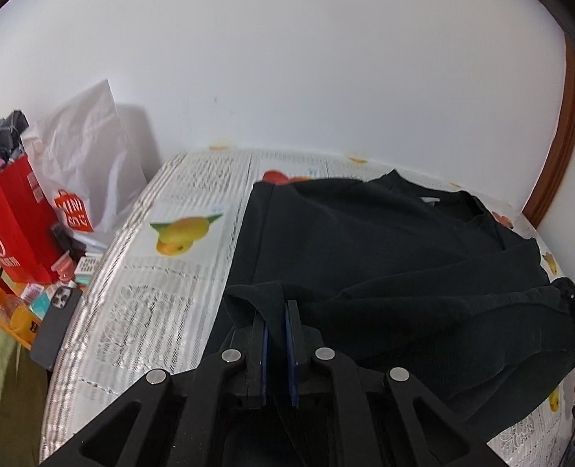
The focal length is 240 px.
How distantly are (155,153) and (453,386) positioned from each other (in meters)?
0.555

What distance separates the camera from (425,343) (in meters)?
0.133

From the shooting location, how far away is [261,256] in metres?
0.208

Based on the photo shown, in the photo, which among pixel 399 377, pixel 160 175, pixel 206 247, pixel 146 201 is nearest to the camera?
pixel 399 377

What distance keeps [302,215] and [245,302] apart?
141 mm

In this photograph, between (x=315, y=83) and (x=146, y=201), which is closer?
(x=146, y=201)

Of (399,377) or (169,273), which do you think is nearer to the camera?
(399,377)

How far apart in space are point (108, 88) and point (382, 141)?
49.6 cm

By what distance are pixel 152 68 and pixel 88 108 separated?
0.131 metres

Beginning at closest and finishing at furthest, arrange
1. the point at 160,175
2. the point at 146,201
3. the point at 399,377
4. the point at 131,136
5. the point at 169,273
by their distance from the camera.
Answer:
the point at 399,377 → the point at 169,273 → the point at 146,201 → the point at 160,175 → the point at 131,136

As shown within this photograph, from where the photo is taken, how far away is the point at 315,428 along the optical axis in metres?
0.098

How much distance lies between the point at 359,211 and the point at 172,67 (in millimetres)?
382

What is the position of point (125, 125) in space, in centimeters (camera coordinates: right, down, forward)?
(-31.4, -21.9, 36.2)

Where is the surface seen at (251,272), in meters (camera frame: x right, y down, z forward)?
(-0.030, 0.033, 0.199)

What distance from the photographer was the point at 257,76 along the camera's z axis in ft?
1.086

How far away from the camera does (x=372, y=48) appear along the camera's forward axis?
0.290m

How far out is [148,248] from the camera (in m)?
0.221

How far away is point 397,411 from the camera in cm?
4.8

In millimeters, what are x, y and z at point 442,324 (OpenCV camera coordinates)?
(114, 63, 138)

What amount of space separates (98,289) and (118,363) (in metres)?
0.084

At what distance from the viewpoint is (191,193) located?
0.297m

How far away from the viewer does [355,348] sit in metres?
0.128
